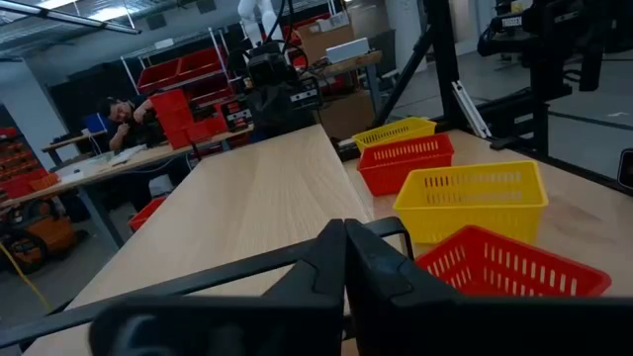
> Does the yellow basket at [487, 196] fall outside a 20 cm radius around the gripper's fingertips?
yes
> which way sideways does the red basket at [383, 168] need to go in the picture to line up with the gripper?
left
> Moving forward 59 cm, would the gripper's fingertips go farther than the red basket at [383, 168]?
yes
